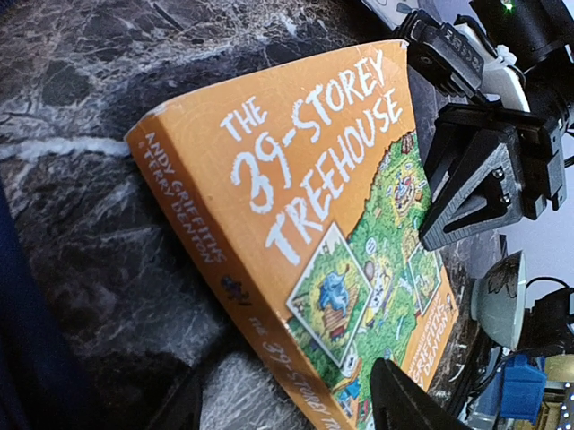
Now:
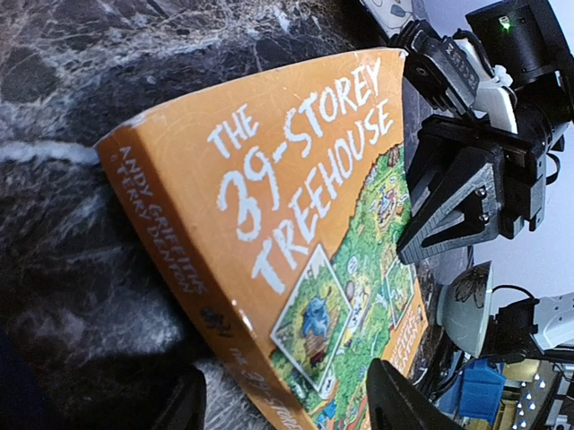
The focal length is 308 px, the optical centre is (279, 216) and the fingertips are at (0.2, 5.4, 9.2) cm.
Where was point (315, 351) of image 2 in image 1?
[334, 326]
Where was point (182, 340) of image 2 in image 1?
[208, 317]
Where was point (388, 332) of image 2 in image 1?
[415, 318]
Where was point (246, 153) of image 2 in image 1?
[256, 137]
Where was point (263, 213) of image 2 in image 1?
[275, 190]
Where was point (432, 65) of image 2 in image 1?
[434, 52]
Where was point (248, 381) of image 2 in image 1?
[270, 354]
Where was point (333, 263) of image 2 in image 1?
[349, 242]
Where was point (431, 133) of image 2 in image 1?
[447, 121]
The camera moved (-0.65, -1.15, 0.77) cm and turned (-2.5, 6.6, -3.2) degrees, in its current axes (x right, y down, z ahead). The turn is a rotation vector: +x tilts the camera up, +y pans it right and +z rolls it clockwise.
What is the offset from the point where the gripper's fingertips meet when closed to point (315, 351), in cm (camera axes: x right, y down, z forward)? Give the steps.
Match in image 1: (334, 326)
Lens distortion: too large to triangulate
Depth: about 10.1 cm
Right of the camera: about 1.3 cm
Down from the camera: about 4.8 cm
From the fingertips = (right, down, depth) - fingertips = (1.3, 4.8, 10.1) - (0.2, 5.4, 9.2) = (1.1, -0.6, 0.9) cm
Between the fingers? maybe
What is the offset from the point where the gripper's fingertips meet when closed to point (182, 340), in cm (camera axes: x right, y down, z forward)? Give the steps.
Match in image 1: (208, 317)
Lens distortion: too large to triangulate
Depth: about 9.3 cm
Right of the camera: about -3.2 cm
Down from the camera: about 4.1 cm
From the fingertips = (right, down, depth) - fingertips = (-3.2, 4.1, 9.3) - (0.2, 5.4, 9.2) = (-3.4, -1.3, 0.1) cm
Between the fingers? maybe
